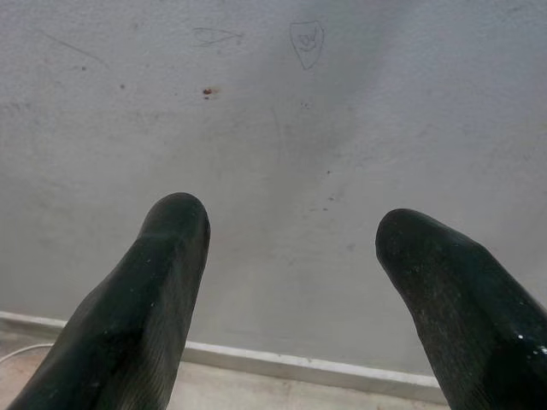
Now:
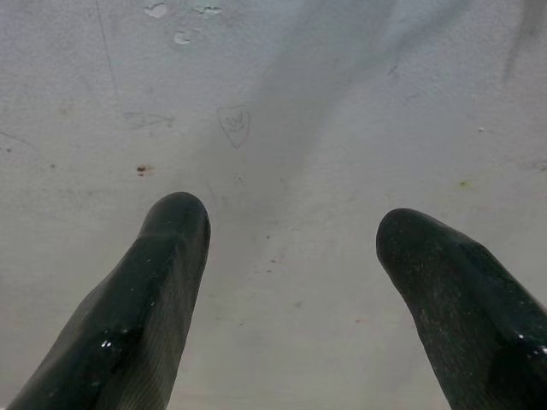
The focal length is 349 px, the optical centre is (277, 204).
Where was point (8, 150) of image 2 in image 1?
[83, 69]
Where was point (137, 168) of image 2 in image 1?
[203, 91]
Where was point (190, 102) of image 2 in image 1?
[262, 15]
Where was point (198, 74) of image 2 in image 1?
out of view
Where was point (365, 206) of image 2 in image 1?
[437, 142]
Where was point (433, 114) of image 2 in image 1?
[536, 32]
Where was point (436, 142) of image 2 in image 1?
[532, 67]
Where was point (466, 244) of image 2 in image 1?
on the gripper
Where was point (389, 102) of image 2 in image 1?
[483, 17]
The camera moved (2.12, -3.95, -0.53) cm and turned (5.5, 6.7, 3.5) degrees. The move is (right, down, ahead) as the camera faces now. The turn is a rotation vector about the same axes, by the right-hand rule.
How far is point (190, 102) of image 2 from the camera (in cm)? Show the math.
Match in image 1: (262, 15)
Lens distortion: small
Corrected for the turn = (262, 15) rotated by (-5.5, -6.7, -3.5) degrees = (212, 57)
Parallax in y = 57 - 102 = -45 px
Pixels from centre = 57 - 204 = -147 px
Depth = (focal length * move down - pixels from centre * move ahead) / parallax = (349 * (-3.95) - (-147) * (-0.53)) / (-45) = (-1378.55 - 77.91) / (-45) = -1456.46 / (-45) = 32.4 cm
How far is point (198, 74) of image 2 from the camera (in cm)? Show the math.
Match in image 1: out of view, so can't triangulate
Depth: about 30.4 cm
